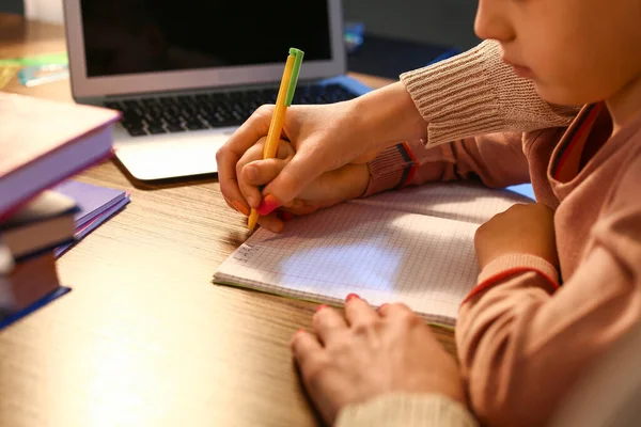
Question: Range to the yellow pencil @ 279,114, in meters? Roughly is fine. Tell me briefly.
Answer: The yellow pencil @ 279,114 appears at a camera distance of 0.82 meters.

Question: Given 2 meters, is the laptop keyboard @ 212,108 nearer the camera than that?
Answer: Yes

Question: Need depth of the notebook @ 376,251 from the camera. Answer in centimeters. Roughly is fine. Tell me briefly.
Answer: The camera sees the notebook @ 376,251 at a depth of 78 centimeters.

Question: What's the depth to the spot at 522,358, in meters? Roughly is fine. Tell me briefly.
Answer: The estimated depth of the spot at 522,358 from the camera is 0.62 meters.

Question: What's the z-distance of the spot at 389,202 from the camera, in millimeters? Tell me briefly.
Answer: The distance from the camera to the spot at 389,202 is 869 millimeters.

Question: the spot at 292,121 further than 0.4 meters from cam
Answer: Yes

